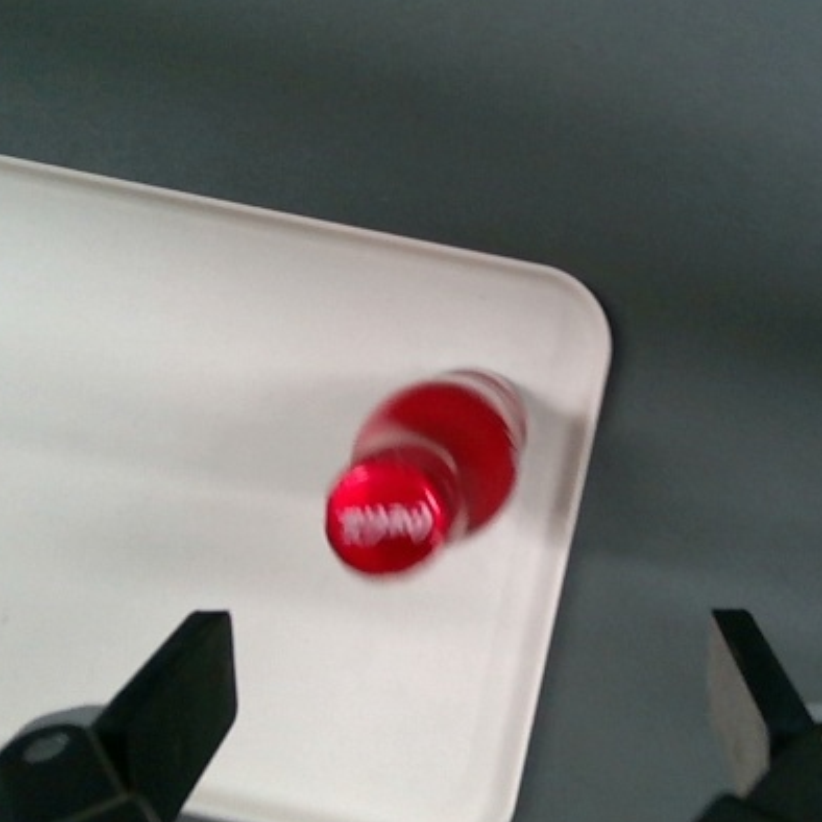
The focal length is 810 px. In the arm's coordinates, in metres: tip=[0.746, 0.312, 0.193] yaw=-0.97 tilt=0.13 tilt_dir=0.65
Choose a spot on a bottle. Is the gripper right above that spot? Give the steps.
Bottle: at (430, 472)
Going straight down, the gripper lands at: (480, 542)
Offset right in the image ≈ -0.008 m
Offset up in the image ≈ 0.026 m
Image right, in the arm's axes = (cos(yaw), sin(yaw)) = (cos(-0.97), sin(-0.97)) = (0.565, -0.825)
Image up, in the arm's axes = (-sin(yaw), cos(yaw)) = (0.825, 0.565)
Move = offset right · image right + offset up · image up = -0.008 · (0.565, -0.825) + 0.026 · (0.825, 0.565) = (0.017, 0.021) m
Target = tip + move = (0.746, 0.312) + (0.017, 0.021) = (0.763, 0.333) m
Distance to move = √(0.017² + 0.021²) = 0.027 m
Lined up (within 0.02 m)? 0.027 ≥ 0.02, so no
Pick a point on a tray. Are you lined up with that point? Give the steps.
Tray: at (107, 384)
Going straight down, the gripper lands at: (480, 542)
Offset right in the image ≈ -0.173 m
Offset up in the image ≈ 0.041 m
Image right, in the arm's axes = (cos(yaw), sin(yaw)) = (cos(-0.97), sin(-0.97)) = (0.565, -0.825)
Image up, in the arm's axes = (-sin(yaw), cos(yaw)) = (0.825, 0.565)
Move = offset right · image right + offset up · image up = -0.173 · (0.565, -0.825) + 0.041 · (0.825, 0.565) = (-0.064, 0.166) m
Target = tip + move = (0.746, 0.312) + (-0.064, 0.166) = (0.682, 0.478) m
Distance to move = √((-0.064)² + 0.166²) = 0.178 m
Lined up (within 0.02 m)? 0.178 ≥ 0.02, so no
